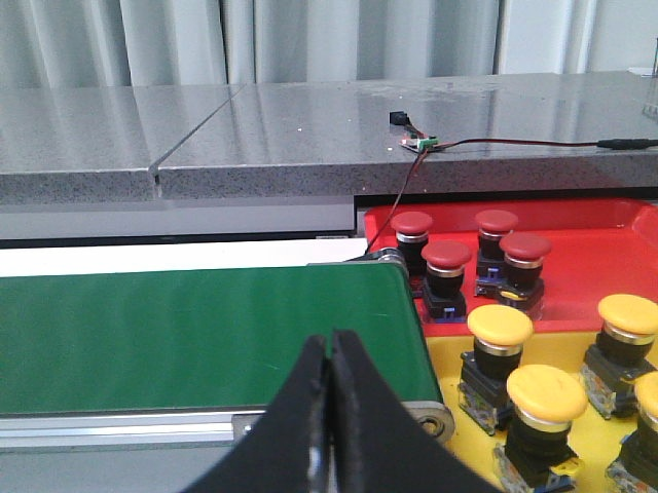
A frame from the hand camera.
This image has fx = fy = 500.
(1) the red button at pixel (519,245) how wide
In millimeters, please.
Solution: about 37 millimeters
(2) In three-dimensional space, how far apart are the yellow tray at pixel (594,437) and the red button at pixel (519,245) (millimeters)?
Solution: about 142 millimeters
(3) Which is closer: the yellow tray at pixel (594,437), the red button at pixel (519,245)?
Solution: the yellow tray
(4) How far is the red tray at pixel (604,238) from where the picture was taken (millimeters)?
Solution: about 570 millimeters
